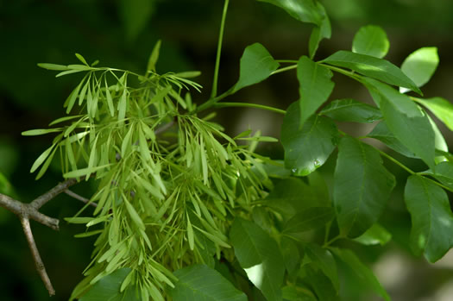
the green leaflet located at [360, 186] / the twig located at [36, 255] distance: 277mm
grip width for the green leaflet located at [360, 186]: 48mm
the twig located at [36, 255]_width: 6mm
depth of the twig located at [36, 255]: 604mm
